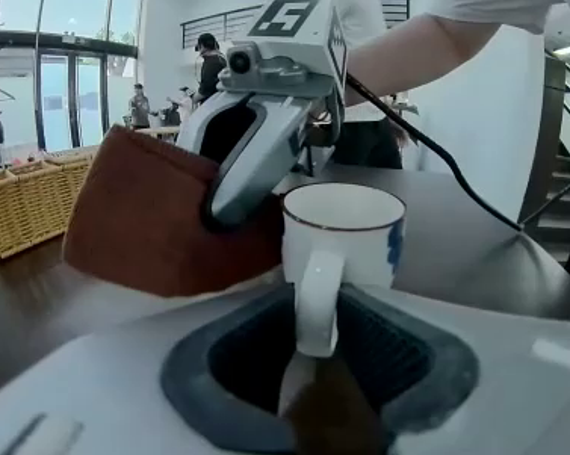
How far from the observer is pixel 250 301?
0.098 metres

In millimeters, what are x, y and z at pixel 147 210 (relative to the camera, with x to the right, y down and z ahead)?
(-62, -5, 96)

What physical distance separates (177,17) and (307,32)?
7.355m

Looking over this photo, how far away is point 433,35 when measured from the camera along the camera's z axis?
0.579 ft

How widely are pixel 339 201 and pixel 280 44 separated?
0.383ft

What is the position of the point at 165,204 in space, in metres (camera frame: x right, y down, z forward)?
(-0.055, -0.009, 0.101)

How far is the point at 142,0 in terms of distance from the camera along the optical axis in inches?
133.55

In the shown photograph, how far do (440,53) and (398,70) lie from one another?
0.067m

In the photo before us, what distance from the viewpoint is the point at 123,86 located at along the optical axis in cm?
419.6

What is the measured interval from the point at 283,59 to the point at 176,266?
0.488ft

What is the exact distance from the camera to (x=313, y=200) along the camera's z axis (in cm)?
14.8

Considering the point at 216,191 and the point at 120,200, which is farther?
the point at 216,191

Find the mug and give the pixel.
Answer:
(342, 224)

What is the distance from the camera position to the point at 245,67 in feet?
0.451

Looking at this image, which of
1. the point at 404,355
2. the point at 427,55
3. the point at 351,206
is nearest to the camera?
the point at 404,355

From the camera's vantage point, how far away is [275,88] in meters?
0.139

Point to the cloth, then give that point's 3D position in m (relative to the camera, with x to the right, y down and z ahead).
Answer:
(151, 212), at (-0.060, -0.005, 0.097)

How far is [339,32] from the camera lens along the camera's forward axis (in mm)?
132

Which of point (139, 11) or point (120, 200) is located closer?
point (120, 200)
